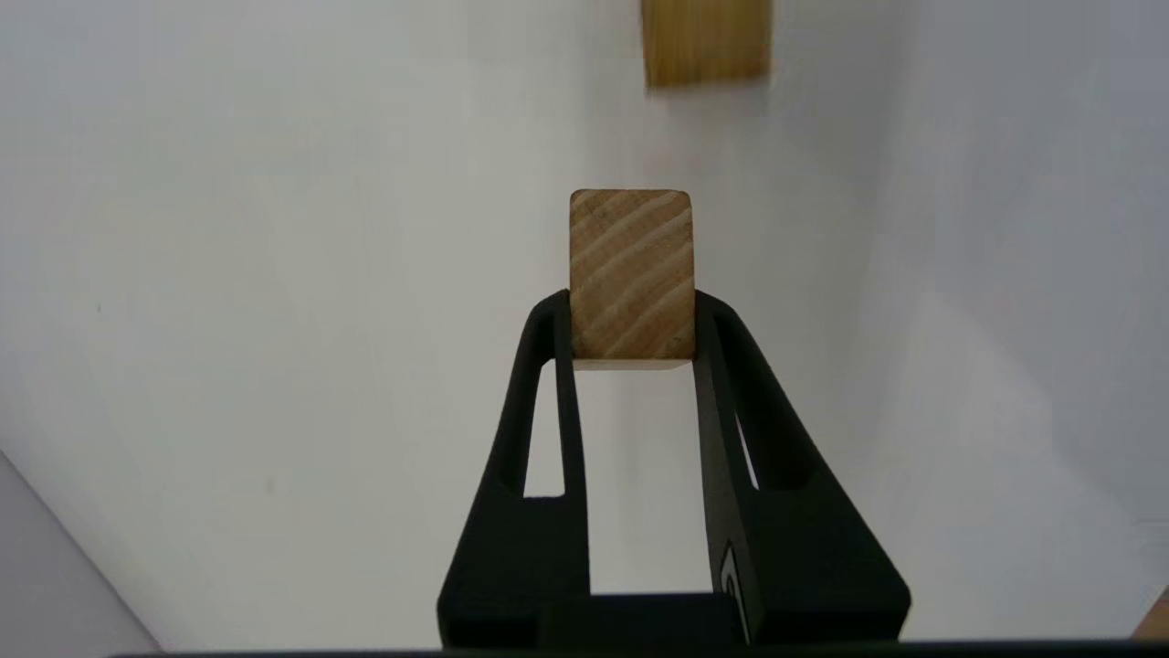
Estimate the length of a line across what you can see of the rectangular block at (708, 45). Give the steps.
Real size ≈ 3.1 cm
Edges: (642, 45), (771, 45)
Apparent size = 771 - 642 = 129 px
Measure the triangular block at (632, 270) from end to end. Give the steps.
Real size ≈ 3.6 cm
Edges: (632, 189), (632, 368)
Apparent size = 368 - 189 = 179 px
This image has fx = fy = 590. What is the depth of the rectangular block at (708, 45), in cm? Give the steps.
Depth = focal length · real size / apparent size = 590 · 3.1 / 129 = 14.2 cm
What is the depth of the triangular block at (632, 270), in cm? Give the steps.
Depth = focal length · real size / apparent size = 590 · 3.6 / 179 = 11.9 cm
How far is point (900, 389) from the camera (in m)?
0.23
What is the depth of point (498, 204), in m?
0.21
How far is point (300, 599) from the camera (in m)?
0.37
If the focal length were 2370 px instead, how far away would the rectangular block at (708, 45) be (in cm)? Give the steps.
Depth = focal length · real size / apparent size = 2370 · 3.1 / 129 = 57.0 cm
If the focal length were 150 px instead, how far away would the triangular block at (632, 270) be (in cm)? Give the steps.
Depth = focal length · real size / apparent size = 150 · 3.6 / 179 = 3.0 cm
